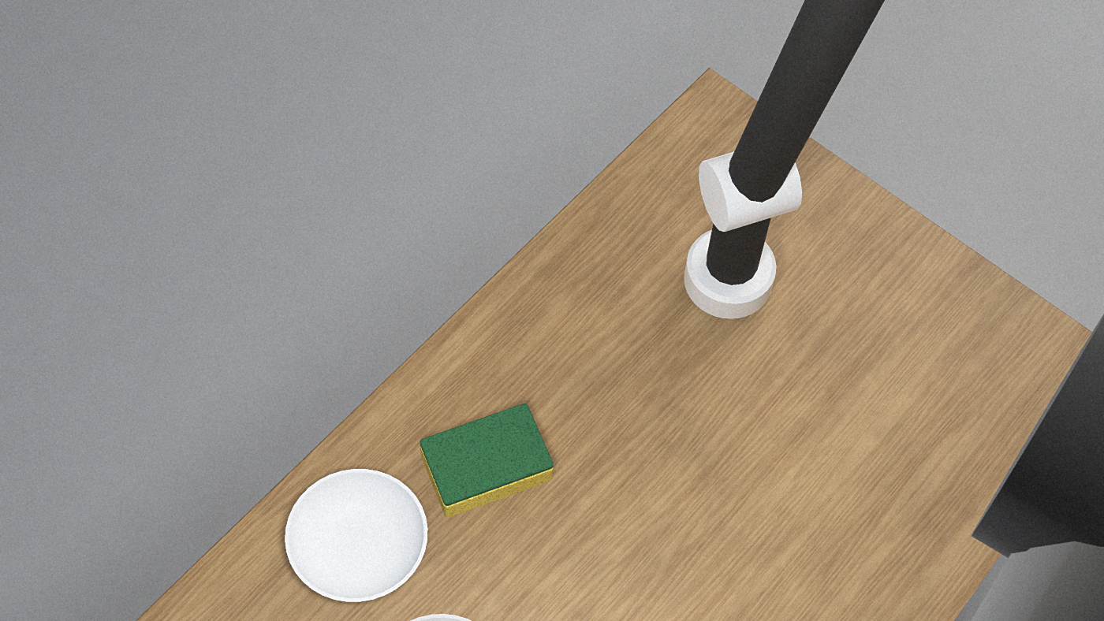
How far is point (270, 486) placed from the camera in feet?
7.221

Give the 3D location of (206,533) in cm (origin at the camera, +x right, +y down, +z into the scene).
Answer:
(-42.9, 27.8, 216.8)

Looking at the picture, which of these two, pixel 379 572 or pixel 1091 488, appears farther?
pixel 379 572

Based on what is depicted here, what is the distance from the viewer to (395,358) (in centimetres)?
229.4

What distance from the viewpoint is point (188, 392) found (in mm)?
2262

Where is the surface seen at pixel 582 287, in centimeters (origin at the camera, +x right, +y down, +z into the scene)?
(2.7, -2.1, 155.9)

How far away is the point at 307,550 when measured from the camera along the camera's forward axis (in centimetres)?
141.9

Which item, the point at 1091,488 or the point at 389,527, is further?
the point at 389,527

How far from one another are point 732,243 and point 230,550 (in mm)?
487

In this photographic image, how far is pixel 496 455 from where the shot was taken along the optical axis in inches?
56.76

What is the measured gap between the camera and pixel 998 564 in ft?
2.694

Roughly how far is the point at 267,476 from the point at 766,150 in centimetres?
108.6

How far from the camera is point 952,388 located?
151.9cm

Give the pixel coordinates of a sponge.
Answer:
(486, 459)

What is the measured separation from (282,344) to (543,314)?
0.833 m

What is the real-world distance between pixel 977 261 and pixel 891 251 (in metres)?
0.078

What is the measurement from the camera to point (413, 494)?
142.4 centimetres

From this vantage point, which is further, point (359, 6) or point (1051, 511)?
point (359, 6)
